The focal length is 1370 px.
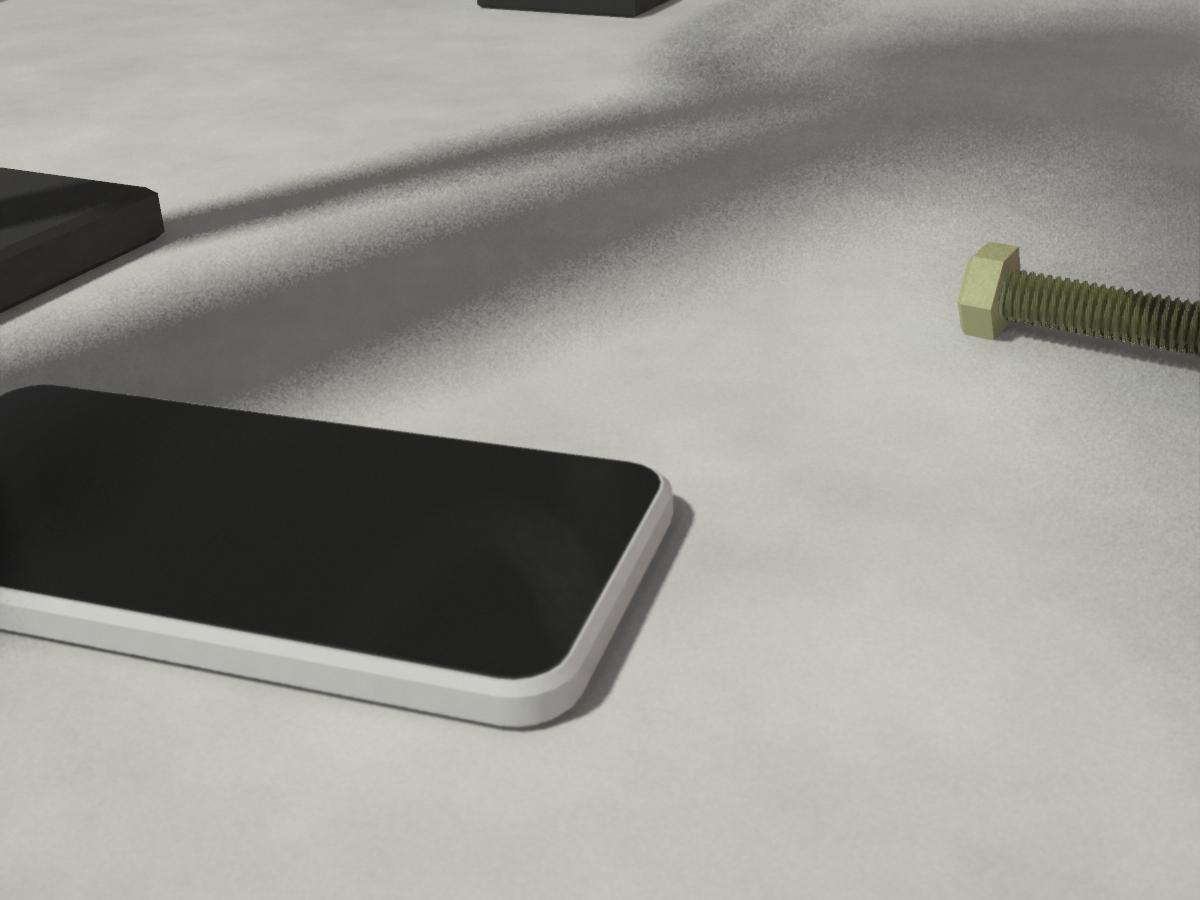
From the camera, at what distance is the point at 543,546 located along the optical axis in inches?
8.67

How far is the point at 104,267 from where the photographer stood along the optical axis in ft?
1.184

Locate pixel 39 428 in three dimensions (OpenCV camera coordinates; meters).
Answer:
(-0.107, -0.004, 0.261)

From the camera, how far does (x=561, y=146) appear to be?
450 mm

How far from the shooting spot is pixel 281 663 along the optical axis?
20.0cm

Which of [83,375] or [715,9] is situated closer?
[83,375]

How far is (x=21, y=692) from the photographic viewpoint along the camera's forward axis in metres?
0.204

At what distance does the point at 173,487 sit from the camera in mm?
240

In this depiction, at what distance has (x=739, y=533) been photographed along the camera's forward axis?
9.36 inches

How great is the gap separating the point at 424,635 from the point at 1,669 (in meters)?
0.067

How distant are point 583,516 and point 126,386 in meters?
0.123

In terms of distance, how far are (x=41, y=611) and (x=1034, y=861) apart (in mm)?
148

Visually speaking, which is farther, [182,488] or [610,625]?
[182,488]

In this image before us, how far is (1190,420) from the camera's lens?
27.1cm

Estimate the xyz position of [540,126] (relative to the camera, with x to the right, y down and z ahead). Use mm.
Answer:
(-21, -112, 473)

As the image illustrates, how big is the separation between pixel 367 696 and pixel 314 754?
0.46 inches
